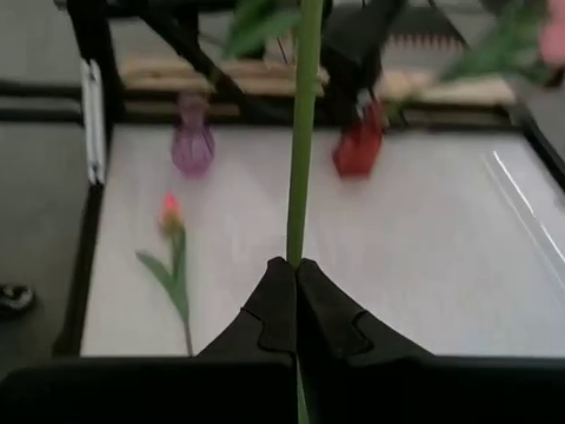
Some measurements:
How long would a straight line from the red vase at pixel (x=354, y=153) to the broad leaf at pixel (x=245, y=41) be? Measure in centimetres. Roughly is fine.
26 centimetres
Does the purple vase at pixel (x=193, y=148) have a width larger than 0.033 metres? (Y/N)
Y
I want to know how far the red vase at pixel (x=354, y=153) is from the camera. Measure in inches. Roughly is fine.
22 inches
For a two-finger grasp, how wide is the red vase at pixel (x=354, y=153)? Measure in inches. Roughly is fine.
2 inches
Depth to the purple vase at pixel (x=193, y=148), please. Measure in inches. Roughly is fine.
20 inches
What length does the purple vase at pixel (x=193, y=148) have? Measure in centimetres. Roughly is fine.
11 centimetres
